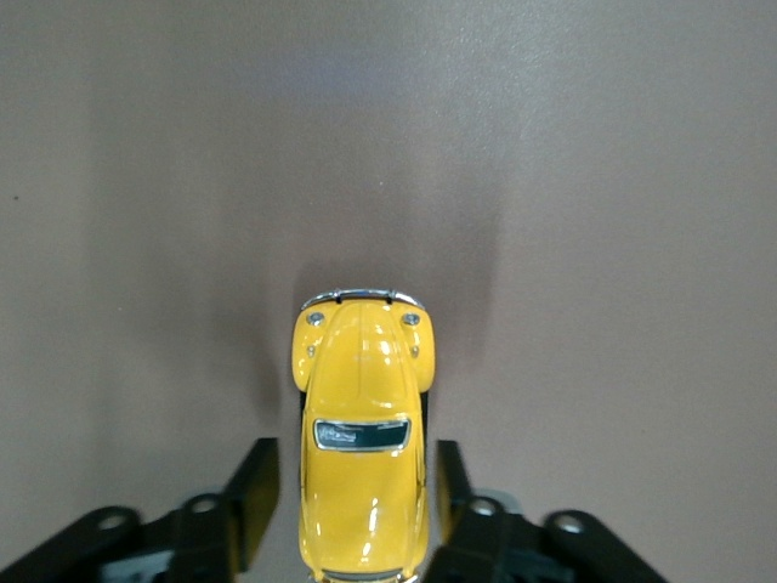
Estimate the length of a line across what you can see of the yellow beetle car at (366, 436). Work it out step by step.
Actual size ≈ 3.8 cm
Edge pixels: (301, 436), (424, 436)
Size in pixels = 424 - 301 = 123 px
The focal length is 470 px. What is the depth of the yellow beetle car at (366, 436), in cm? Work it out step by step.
Depth = focal length * actual size / size in pixels = 470 * 3.8 / 123 = 14.5 cm
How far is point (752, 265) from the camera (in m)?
0.173
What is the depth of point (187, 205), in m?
0.159
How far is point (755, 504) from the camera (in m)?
0.187
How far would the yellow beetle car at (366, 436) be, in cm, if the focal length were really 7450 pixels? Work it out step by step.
Depth = focal length * actual size / size in pixels = 7450 * 3.8 / 123 = 230.2 cm
